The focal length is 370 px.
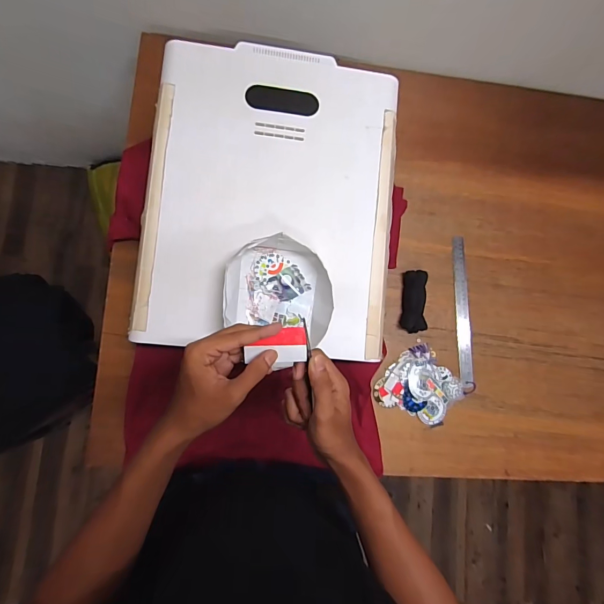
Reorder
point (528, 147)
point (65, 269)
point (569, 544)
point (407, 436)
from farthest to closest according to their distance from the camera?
point (569, 544) > point (65, 269) > point (528, 147) > point (407, 436)

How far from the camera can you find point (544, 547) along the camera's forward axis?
62.93 inches

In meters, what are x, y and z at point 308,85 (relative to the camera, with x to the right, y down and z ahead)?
(0.011, -0.367, 0.632)

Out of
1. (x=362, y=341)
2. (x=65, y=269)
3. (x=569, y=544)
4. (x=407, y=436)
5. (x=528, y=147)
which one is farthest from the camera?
(x=569, y=544)

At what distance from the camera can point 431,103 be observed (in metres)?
0.854

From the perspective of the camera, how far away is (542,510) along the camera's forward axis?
5.279 ft

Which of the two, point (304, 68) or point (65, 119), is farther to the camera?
point (65, 119)

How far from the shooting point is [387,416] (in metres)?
0.757

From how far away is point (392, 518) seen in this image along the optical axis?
15.79 inches

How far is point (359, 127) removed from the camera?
0.636 metres

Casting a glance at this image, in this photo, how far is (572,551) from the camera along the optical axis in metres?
1.615

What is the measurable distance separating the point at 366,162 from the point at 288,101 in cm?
16.7

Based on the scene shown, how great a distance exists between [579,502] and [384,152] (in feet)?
6.104

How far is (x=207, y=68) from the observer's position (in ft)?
2.015

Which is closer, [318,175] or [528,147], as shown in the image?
[318,175]

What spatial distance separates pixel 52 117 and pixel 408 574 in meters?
1.890

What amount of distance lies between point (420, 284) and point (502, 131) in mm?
414

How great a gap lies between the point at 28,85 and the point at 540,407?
78.18 inches

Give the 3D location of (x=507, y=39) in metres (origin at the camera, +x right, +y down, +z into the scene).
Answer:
(0.449, -0.573, 0.831)

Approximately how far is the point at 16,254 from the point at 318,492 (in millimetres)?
1560

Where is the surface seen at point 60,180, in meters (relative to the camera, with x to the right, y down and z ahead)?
(-0.994, -0.498, 1.491)

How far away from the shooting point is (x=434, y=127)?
84.2 cm

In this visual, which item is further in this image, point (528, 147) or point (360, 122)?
point (528, 147)
